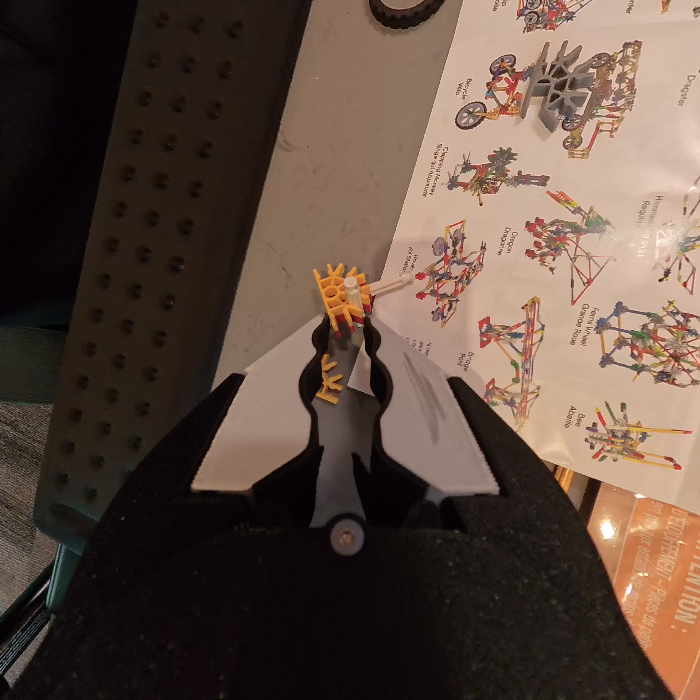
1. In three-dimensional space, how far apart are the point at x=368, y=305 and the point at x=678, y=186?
Roughly 5.4 in in a straight line.
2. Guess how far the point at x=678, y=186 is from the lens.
The depth is 4.8 in.
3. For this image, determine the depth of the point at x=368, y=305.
Roughly 5.7 in.
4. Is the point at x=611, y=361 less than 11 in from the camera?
Yes.
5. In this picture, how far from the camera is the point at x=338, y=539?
About 2.1 in.
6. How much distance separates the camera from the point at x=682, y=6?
4.9 in from the camera.
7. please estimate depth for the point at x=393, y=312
It's about 6.2 in away.
